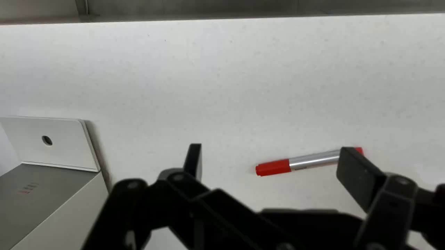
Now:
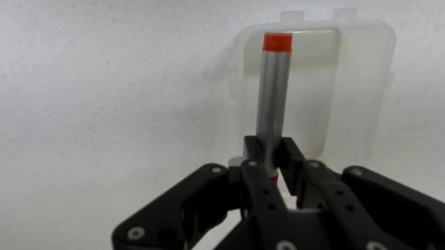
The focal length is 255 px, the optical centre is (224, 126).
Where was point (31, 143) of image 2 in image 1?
hidden
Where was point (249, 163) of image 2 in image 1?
on the gripper
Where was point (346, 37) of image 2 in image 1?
out of view
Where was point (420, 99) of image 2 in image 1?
out of view
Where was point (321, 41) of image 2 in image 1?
out of view
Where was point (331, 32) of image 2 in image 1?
out of view
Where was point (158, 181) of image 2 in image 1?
out of view
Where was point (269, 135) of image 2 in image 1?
moved
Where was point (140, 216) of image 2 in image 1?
on the gripper
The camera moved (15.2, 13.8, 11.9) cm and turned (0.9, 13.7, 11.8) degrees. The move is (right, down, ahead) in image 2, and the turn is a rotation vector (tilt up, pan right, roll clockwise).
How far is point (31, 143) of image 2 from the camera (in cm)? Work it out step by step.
In image 1: hidden, so can't triangulate
Depth by eye ≈ 30.4 cm
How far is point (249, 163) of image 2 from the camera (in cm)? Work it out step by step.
In image 1: it moves with the camera, so can't triangulate
Depth by eye ≈ 12.8 cm
